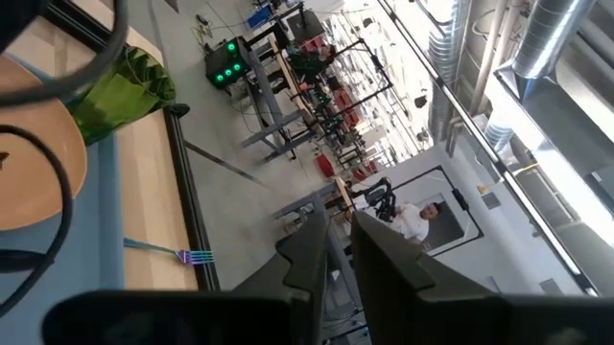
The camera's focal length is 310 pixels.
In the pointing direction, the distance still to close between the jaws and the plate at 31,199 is 21.7 centimeters.
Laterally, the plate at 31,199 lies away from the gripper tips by 32.2 centimeters to the left.
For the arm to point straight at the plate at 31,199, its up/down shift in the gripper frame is 9.5 centimeters down.
